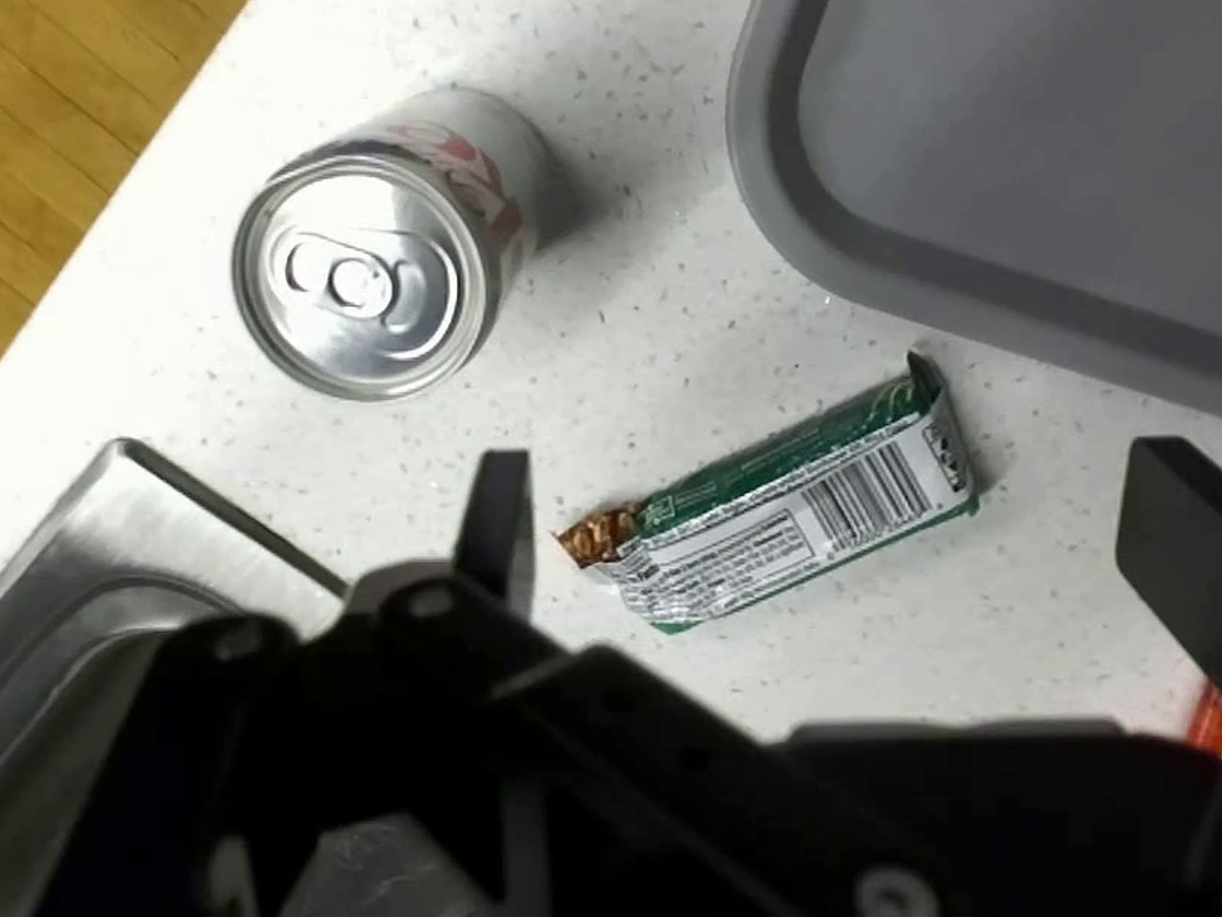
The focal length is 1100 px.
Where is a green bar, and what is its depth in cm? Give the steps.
Pixel: (794, 511)
Edge pixels: (620, 595), (958, 421)
Span in the image = √((958 - 620)² + (595 - 421)²) = 380 px
Real span ≈ 12.0 cm
Distance from the camera = focal length × real span / span in the image = 1100 × 12.0 / 380 = 34.7 cm
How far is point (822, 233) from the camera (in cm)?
30.8
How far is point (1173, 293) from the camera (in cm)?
31.8
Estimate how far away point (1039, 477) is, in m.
0.344
